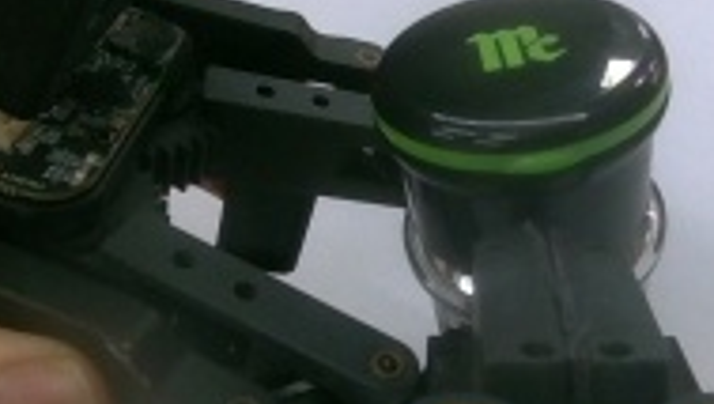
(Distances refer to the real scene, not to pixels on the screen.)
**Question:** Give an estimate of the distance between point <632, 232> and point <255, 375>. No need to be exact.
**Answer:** approx. 59 mm

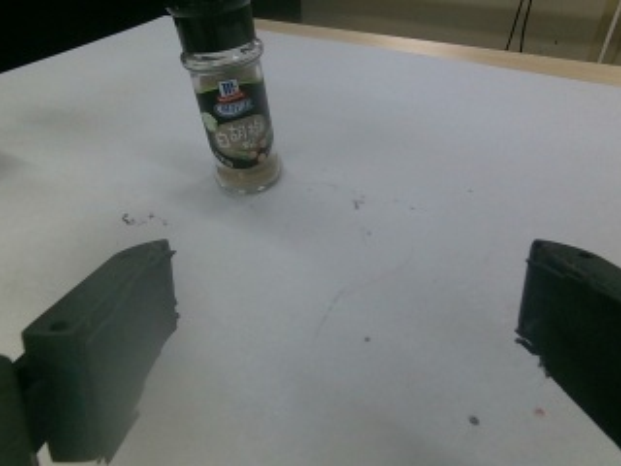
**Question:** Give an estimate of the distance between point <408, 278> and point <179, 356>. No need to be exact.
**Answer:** approx. 103 mm

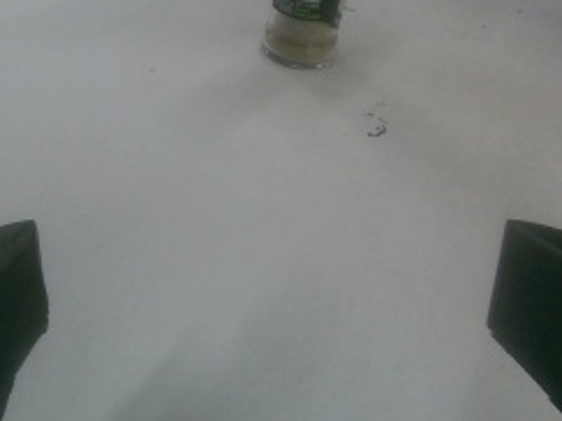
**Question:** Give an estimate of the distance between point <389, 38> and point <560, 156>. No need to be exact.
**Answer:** approx. 117 mm

